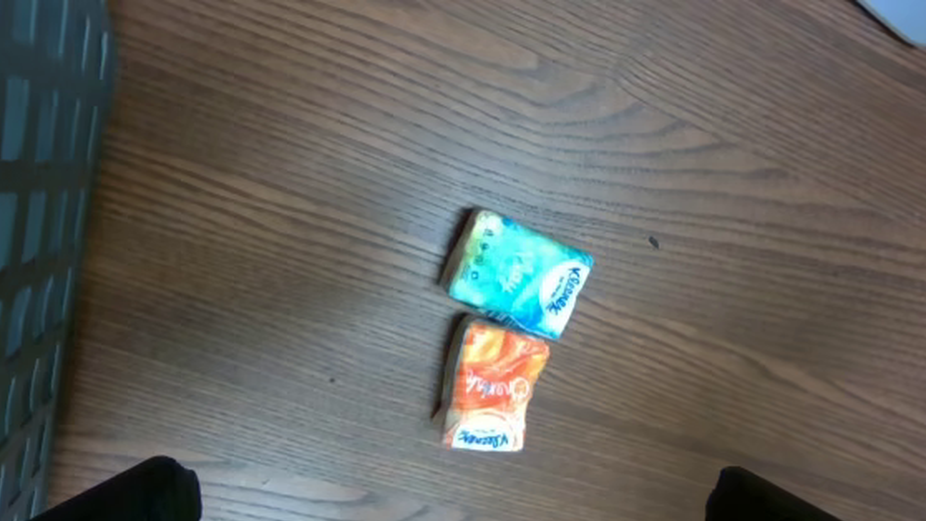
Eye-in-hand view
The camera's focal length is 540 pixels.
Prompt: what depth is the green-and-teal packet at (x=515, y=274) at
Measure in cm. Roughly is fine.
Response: Roughly 30 centimeters

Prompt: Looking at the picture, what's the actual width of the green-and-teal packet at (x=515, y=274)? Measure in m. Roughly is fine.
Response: Roughly 0.07 meters

